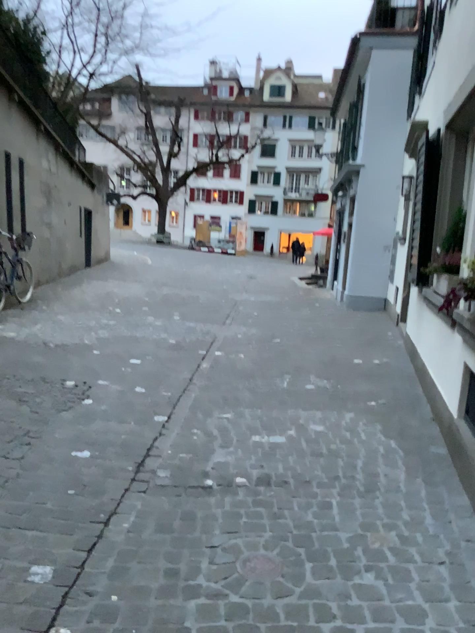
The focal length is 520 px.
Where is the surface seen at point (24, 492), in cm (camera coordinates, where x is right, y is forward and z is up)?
(-102, 251, -88)

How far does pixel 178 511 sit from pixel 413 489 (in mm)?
1186

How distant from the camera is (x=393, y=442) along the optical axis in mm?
3279

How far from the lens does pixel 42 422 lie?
3.40 m

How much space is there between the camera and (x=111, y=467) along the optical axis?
9.38 feet

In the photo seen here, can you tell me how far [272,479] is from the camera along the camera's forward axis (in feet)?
9.09

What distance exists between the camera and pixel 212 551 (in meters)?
2.12

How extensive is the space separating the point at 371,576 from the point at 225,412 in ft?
6.35

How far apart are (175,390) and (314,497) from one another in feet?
6.24

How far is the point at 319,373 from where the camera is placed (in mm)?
4742

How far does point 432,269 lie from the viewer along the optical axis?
4.47m

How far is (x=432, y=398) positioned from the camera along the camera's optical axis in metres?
4.04

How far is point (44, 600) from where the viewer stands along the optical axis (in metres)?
1.81

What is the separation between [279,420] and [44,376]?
2074mm

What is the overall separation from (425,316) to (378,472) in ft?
7.34

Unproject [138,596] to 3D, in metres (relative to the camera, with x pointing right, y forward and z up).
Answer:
(-0.35, 1.85, -1.01)

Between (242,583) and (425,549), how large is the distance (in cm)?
78

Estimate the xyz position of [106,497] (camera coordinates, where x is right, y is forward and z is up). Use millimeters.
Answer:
(-632, 2543, -910)
